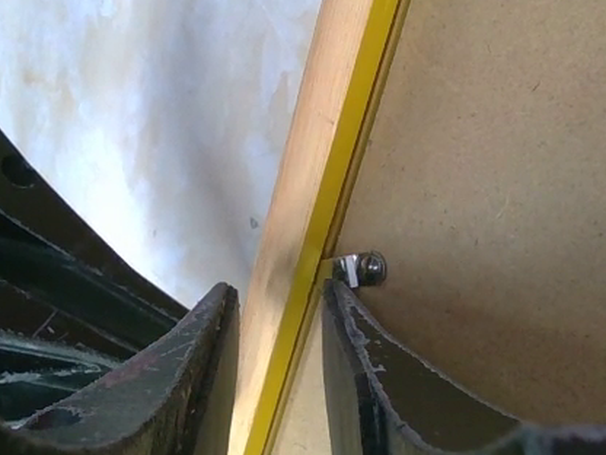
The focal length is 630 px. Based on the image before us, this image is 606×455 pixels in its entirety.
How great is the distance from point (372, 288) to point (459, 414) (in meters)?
0.069

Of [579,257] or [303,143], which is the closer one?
[579,257]

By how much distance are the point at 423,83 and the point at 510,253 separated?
38 millimetres

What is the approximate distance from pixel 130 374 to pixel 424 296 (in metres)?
0.066

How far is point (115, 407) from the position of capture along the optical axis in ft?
0.255

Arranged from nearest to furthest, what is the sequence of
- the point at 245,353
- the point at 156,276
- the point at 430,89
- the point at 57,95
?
the point at 430,89 → the point at 245,353 → the point at 156,276 → the point at 57,95

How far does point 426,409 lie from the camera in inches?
3.09

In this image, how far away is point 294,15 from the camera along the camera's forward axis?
6.75 inches

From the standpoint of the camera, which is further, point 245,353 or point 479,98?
point 245,353

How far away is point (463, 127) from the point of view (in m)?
0.122

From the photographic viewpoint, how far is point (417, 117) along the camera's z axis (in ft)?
0.424

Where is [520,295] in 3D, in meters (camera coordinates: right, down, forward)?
(0.040, 0.012, 0.116)

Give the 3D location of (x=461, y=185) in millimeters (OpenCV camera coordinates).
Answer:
(31, -8, 123)

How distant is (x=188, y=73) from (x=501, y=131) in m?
0.129

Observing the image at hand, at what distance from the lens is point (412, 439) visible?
6.2 centimetres

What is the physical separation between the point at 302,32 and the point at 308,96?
0.116 ft

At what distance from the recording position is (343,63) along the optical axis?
0.134m

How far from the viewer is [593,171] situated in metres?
0.104

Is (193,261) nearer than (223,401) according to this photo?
No

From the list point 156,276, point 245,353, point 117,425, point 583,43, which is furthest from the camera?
point 156,276

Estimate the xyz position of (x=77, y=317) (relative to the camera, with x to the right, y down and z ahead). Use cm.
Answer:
(-5.9, 2.4, 16.6)

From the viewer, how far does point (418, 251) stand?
0.133 metres

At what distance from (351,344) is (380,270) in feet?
0.126
